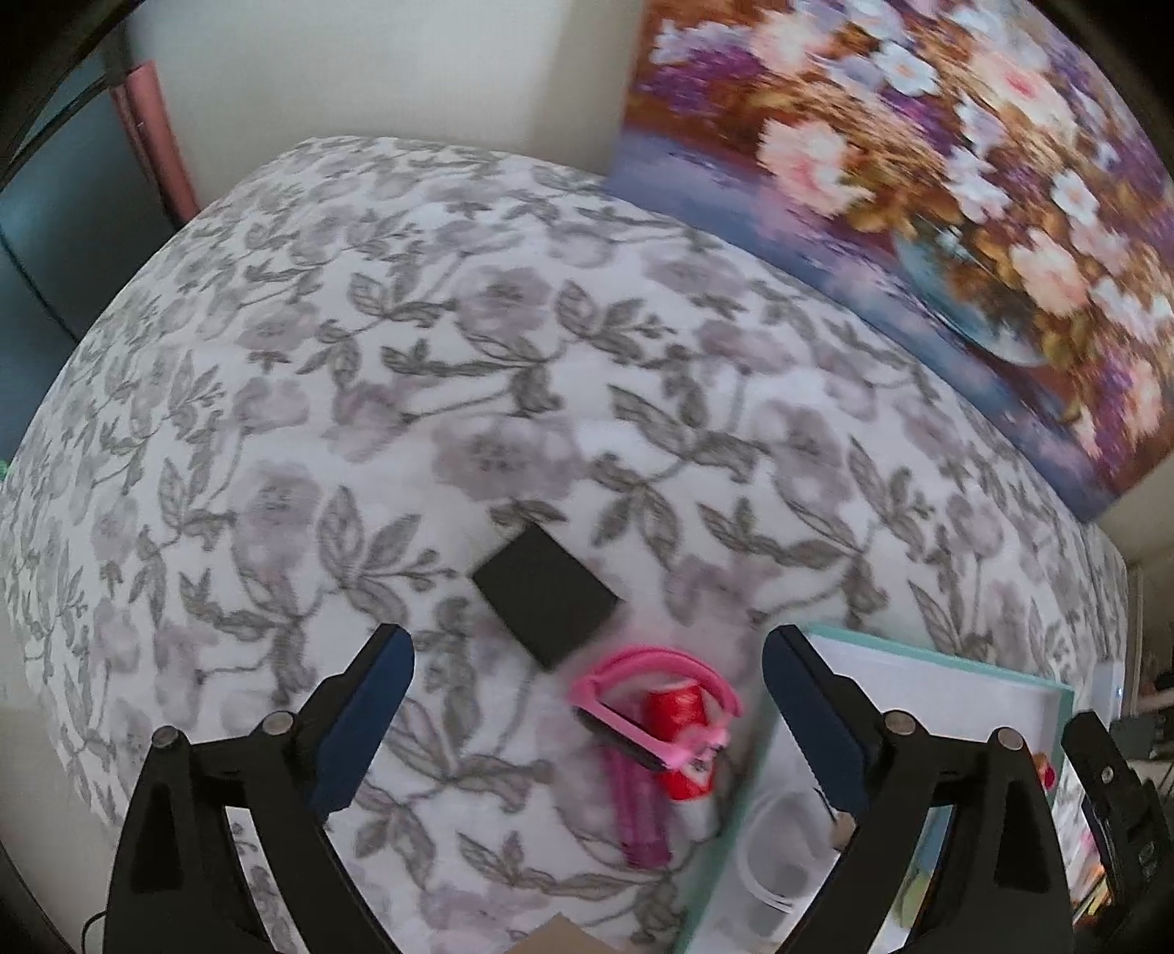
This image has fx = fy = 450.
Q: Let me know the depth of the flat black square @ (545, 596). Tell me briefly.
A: About 6.9 inches.
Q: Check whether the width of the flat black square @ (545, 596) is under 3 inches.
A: Yes
